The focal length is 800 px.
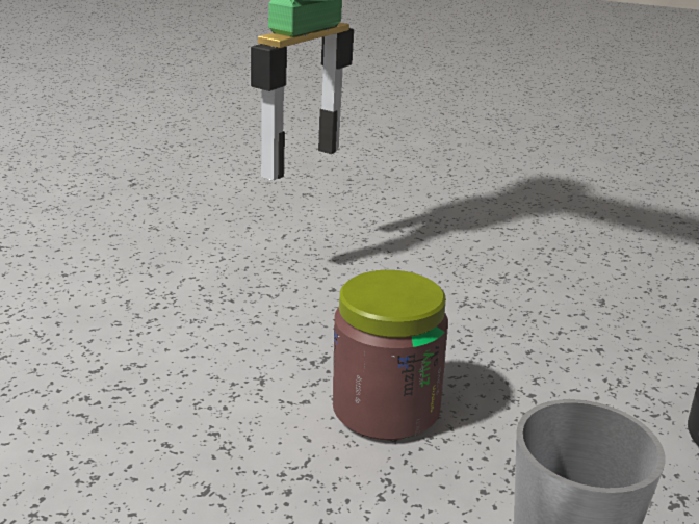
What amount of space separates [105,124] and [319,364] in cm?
73.1

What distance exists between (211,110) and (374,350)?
87.2 cm

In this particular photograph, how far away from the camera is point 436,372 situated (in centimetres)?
53.8

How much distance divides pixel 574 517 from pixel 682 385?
1.020ft

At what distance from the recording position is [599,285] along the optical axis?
773 millimetres

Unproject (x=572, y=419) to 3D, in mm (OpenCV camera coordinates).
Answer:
(115, 81, 407)

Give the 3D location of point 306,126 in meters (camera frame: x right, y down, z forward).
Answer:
(-0.067, -0.210, 1.233)

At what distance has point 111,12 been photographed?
6.975ft

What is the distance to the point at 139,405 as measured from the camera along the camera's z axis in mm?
581

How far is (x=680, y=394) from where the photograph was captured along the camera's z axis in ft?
1.999

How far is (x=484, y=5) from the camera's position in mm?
2482

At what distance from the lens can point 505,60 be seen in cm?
172.9

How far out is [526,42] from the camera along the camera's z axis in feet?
6.366

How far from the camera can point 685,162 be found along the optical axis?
112.6 centimetres

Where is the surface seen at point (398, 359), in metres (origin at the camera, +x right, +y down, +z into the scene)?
(0.032, 0.063, 0.516)
